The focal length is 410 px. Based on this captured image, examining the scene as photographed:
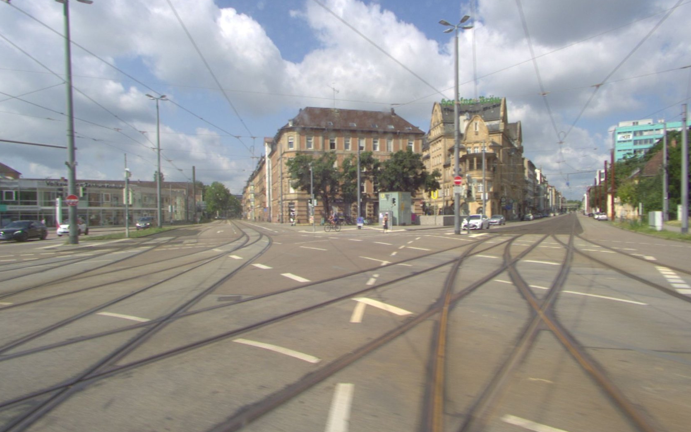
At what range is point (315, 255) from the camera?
1454 cm

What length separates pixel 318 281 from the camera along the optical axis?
9185 millimetres

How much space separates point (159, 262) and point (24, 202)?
63.7 metres

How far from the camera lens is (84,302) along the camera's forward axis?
7.12 m

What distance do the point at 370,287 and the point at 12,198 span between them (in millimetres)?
76587

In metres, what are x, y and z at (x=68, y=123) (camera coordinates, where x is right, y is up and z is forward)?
(-15.62, 5.02, 23.12)

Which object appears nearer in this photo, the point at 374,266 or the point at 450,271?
the point at 450,271

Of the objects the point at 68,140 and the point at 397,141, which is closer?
the point at 68,140

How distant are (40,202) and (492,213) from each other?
7621 cm

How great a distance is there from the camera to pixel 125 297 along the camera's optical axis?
760cm

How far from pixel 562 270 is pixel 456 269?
8.86 ft

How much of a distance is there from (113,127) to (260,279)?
1567 centimetres

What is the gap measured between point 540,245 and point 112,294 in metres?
16.9

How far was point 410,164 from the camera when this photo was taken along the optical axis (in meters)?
61.2

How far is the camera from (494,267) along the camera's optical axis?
11176 millimetres

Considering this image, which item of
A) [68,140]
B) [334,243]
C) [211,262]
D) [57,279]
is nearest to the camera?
[57,279]

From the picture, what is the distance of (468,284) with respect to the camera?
27.5 feet

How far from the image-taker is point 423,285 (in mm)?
8357

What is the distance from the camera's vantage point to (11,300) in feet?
24.5

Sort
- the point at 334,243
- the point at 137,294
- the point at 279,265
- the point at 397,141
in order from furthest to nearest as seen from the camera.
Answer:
the point at 397,141 > the point at 334,243 > the point at 279,265 > the point at 137,294

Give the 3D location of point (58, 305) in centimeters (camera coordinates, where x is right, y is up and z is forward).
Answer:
(-487, -146, 695)

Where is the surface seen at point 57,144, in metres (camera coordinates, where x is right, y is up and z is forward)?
(-16.17, 3.86, 23.03)

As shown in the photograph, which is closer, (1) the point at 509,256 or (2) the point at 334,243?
(1) the point at 509,256
